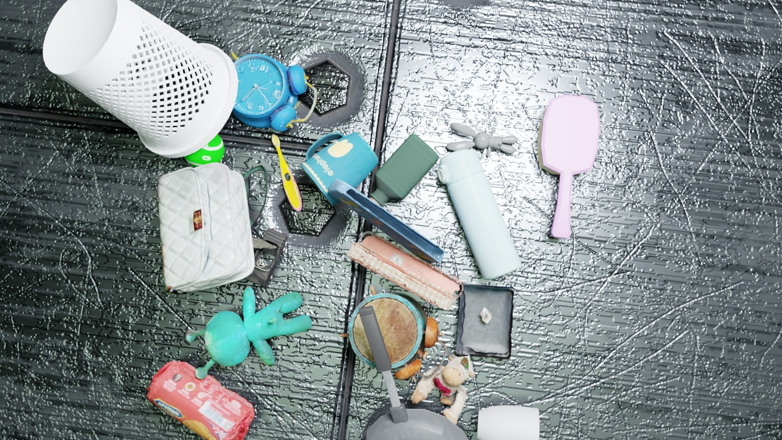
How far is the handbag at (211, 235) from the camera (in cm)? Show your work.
Opposite edges: (206, 164), (206, 289)
Actual size across the line of sight ≈ 19.5 cm
Apparent size = 289 - 164 = 125 px
Focal length ≈ 560 px
Depth = focal length · actual size / apparent size = 560 · 19.5 / 125 = 87.4 cm
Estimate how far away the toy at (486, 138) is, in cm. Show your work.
Opposite edges: (450, 128), (517, 139)
Actual size across the line of sight ≈ 11.0 cm
Apparent size = √((517 - 450)² + (139 - 128)²) = 68 px
Depth = focal length · actual size / apparent size = 560 · 11.0 / 68 = 90.6 cm
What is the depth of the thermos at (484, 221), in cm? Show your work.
Opposite edges: (453, 152), (502, 275)
Actual size across the line of sight ≈ 21.1 cm
Apparent size = √((502 - 453)² + (275 - 152)²) = 132 px
Depth = focal length · actual size / apparent size = 560 · 21.1 / 132 = 89.5 cm
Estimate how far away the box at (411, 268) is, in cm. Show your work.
Opposite edges: (355, 242), (457, 299)
Actual size across the line of sight ≈ 18.4 cm
Apparent size = √((457 - 355)² + (299 - 242)²) = 117 px
Depth = focal length · actual size / apparent size = 560 · 18.4 / 117 = 88.1 cm
